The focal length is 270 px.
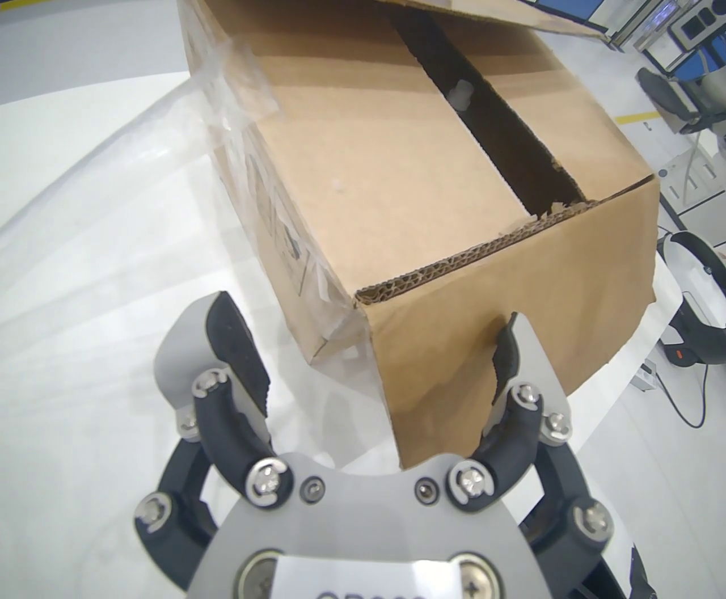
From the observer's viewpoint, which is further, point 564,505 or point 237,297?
point 237,297

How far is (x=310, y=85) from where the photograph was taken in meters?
0.118

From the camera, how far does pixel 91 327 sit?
195 mm

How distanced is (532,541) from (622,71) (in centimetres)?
524.5

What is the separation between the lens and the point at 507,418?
78 mm

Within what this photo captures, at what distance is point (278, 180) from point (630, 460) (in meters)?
1.687

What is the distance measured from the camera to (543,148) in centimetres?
18.1

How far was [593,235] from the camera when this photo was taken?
15.4 centimetres

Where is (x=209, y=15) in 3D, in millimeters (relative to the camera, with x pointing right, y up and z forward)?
(-77, 135, 117)

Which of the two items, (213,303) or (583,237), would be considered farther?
(583,237)

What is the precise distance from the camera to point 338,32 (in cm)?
13.6

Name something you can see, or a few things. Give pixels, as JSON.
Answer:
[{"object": "box", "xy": [431, 170]}]

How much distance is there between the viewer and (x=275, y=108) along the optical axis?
0.109 metres

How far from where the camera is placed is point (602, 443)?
3.458 ft

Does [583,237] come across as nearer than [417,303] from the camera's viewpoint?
No

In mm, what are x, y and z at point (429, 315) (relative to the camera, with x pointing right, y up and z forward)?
(22, -6, 102)

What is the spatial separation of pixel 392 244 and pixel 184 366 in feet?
0.266

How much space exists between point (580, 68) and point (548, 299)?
4.015 meters
